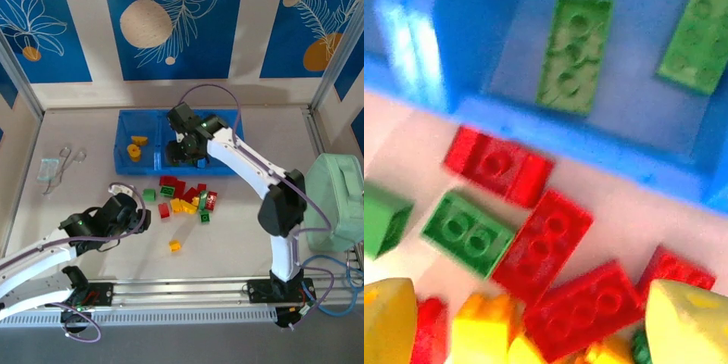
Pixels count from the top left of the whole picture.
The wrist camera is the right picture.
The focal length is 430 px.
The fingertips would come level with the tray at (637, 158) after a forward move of 4.3 in.
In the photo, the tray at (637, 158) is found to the right of the gripper.
